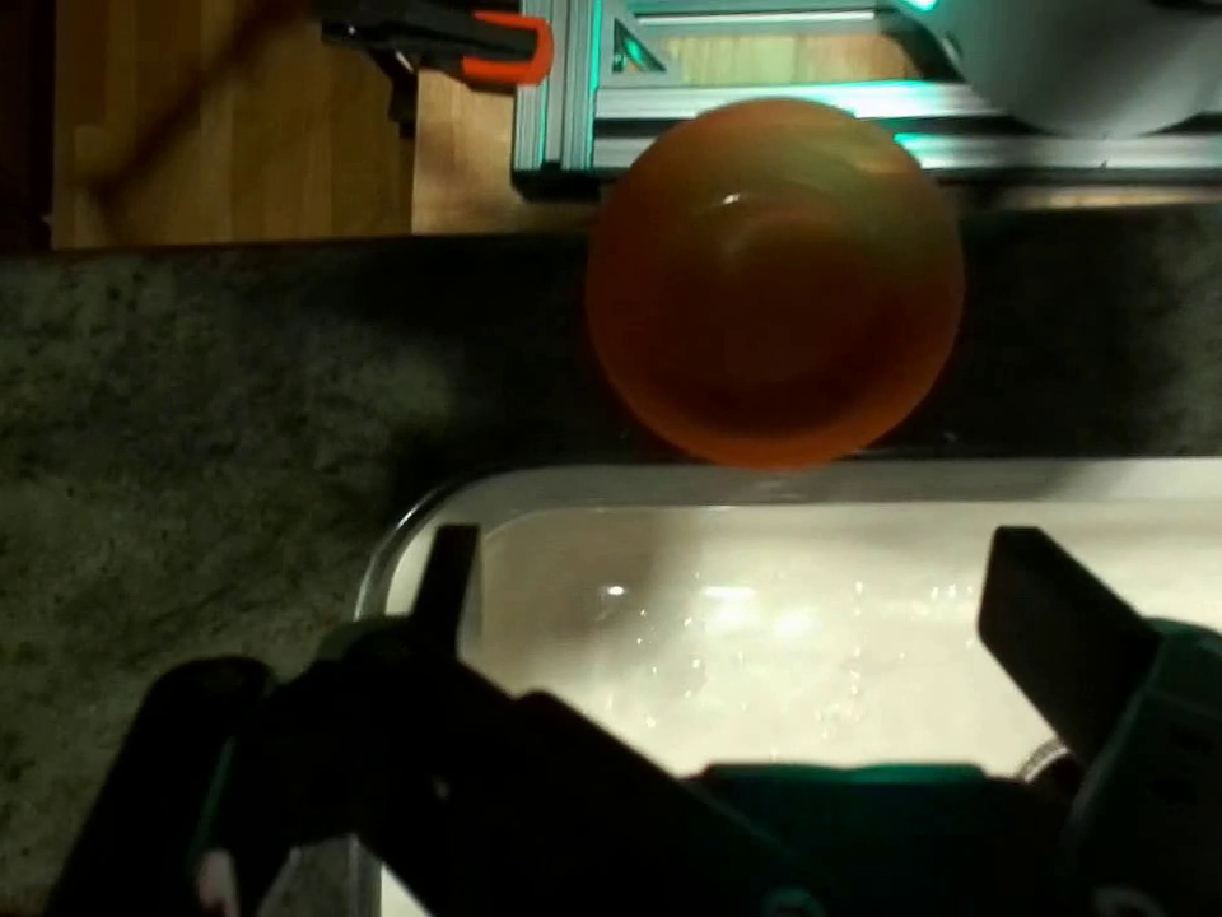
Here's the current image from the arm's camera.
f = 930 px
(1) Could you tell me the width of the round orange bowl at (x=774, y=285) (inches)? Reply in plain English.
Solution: The estimated width of the round orange bowl at (x=774, y=285) is 4.7 in.
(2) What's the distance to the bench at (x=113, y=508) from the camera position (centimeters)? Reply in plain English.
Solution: The range from the camera to the bench at (x=113, y=508) is 39.0 cm.
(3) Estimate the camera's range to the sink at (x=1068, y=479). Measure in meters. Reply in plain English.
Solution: The camera sees the sink at (x=1068, y=479) at a depth of 0.340 m.
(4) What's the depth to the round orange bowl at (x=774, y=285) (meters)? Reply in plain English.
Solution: Measured from the camera, the round orange bowl at (x=774, y=285) is 0.342 m away.
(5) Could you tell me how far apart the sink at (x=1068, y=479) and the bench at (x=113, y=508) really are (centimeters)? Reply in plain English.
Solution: Between the sink at (x=1068, y=479) and the bench at (x=113, y=508), the distance is 37.4 cm.
